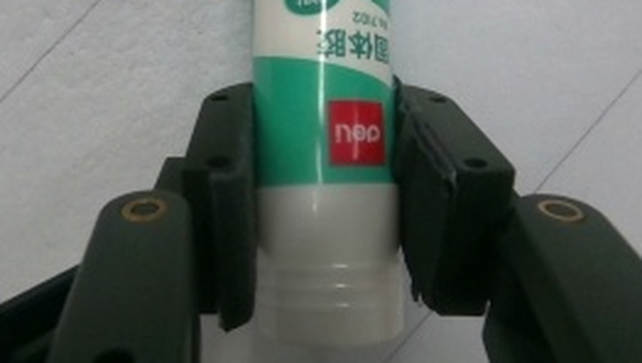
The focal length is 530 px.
### Relative to the camera, is point (464, 347) nearer than point (287, 231)? Answer yes or no.
No.

### Depth-wise, which is further back, point (251, 217) or point (532, 96)?
The farther one is point (532, 96).

### Camera distance of point (461, 298)?
80 millimeters, roughly.

### How far away from the viewer does point (216, 214) sit?
Roughly 70 millimeters from the viewpoint.

### I'd like the distance from the camera to point (452, 217).
It's about 73 millimeters away.

